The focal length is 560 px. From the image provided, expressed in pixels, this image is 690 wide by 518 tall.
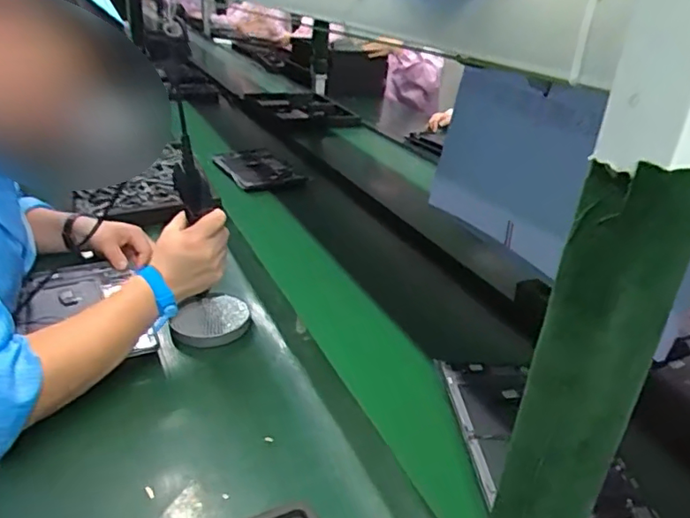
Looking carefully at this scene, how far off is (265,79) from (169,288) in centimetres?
189.5

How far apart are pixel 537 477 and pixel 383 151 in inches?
58.31

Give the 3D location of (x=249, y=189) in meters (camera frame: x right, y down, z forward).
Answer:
(-0.210, -0.153, 1.223)

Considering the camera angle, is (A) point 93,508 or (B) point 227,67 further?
(B) point 227,67

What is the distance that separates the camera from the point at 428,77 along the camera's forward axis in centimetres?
241.8

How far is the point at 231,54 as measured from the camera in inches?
101.37

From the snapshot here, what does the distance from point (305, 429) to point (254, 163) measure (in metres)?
0.907

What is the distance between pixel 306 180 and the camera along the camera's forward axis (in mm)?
1303

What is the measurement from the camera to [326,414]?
0.637 metres

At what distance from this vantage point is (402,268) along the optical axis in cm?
107.6

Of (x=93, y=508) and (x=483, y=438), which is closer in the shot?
(x=93, y=508)

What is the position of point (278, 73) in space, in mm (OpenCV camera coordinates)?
(-282, -788, 2366)

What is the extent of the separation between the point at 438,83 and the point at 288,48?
0.789 meters

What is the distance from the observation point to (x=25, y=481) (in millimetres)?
554

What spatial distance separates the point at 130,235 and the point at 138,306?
10.52 inches

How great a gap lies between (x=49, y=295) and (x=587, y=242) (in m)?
0.744

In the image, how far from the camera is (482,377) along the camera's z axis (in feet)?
2.267

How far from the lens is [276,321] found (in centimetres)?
80.5

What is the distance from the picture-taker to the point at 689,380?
723 millimetres

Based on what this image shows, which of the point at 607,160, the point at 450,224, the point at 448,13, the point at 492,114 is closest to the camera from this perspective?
the point at 607,160

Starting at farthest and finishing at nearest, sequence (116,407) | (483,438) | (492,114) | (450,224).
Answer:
(450,224) → (492,114) → (116,407) → (483,438)

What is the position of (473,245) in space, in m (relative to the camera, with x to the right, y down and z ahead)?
(0.368, -0.039, 1.594)

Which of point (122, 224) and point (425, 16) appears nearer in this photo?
point (425, 16)
